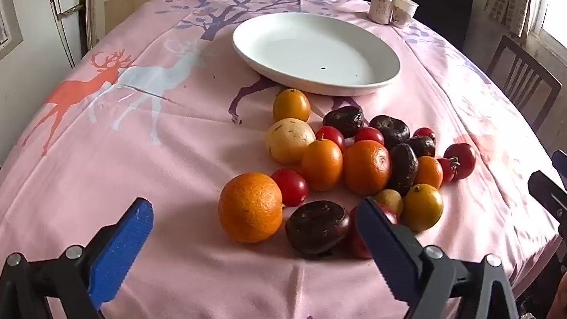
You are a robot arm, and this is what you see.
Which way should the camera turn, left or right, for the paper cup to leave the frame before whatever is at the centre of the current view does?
Left.
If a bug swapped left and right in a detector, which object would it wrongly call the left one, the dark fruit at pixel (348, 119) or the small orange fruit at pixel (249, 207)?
The dark fruit.
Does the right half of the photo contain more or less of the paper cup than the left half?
More.
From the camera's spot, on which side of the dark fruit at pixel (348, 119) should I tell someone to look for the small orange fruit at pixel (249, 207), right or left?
Left.
